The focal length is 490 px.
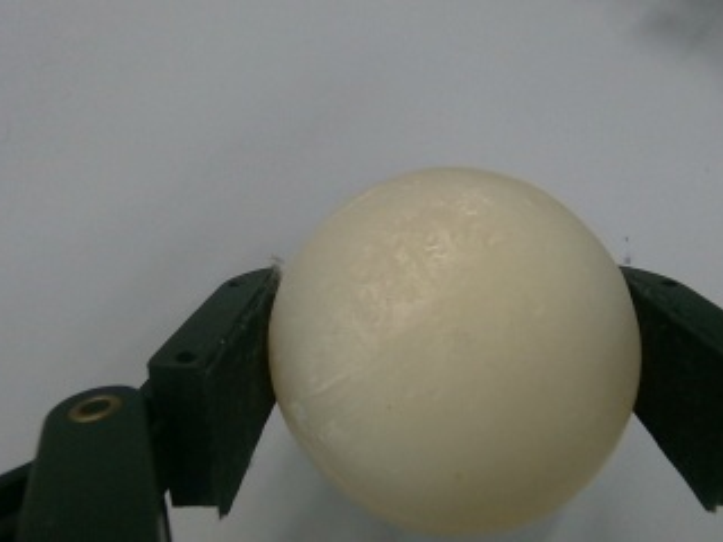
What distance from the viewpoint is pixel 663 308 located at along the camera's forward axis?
7.8 centimetres

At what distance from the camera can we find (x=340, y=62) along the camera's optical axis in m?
0.196

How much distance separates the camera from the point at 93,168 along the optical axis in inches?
7.14

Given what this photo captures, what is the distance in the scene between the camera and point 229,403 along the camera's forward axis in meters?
0.074

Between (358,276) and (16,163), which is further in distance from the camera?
(16,163)

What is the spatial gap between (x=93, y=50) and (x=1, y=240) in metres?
0.088

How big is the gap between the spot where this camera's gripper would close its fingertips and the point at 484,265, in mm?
40

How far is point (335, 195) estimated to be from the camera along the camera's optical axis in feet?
0.558

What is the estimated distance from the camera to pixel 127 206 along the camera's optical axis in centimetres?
17.3

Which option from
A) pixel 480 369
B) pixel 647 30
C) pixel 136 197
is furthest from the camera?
pixel 647 30

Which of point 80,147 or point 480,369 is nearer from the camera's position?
point 480,369

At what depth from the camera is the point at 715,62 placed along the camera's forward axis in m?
0.186

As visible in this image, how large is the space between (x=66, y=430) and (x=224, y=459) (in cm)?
2.1

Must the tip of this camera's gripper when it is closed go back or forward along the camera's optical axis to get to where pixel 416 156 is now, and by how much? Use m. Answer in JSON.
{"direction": "forward", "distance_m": 0.062}

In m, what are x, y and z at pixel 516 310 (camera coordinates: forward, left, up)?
(0.071, -0.023, -0.006)

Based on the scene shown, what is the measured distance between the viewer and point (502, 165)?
6.73 inches

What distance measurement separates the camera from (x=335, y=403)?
2.89 inches

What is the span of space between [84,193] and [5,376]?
64mm

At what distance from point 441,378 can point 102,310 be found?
12.7 centimetres

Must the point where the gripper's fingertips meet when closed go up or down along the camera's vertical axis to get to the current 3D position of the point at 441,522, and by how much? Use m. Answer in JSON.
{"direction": "down", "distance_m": 0.029}

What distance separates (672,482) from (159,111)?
0.684ft

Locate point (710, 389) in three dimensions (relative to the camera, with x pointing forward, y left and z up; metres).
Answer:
(0.068, -0.051, -0.018)

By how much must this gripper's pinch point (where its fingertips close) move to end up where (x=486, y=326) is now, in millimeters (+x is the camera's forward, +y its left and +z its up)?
(-42, -1, -1)

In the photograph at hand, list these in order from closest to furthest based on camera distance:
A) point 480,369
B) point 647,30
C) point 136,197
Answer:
point 480,369 < point 136,197 < point 647,30

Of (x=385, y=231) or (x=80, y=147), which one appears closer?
(x=385, y=231)

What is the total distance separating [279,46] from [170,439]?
6.88 inches

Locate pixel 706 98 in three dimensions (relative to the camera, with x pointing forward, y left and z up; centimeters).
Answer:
(17.9, -13.3, 6.7)
